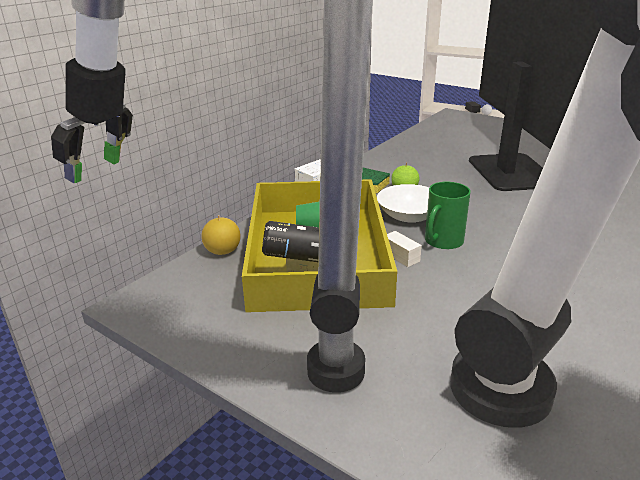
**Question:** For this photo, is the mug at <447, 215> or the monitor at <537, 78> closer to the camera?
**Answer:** The mug.

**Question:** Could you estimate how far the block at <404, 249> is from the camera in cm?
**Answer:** 106.5 cm.

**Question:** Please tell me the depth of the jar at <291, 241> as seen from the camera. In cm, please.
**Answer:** 95.3 cm.

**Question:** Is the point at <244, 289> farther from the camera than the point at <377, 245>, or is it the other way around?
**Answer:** The point at <377, 245>.

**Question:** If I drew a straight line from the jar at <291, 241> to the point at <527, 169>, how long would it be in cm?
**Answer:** 80.0 cm.

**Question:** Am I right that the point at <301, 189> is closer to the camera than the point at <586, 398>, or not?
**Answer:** No.

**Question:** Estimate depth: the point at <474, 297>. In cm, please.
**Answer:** 98.6 cm.

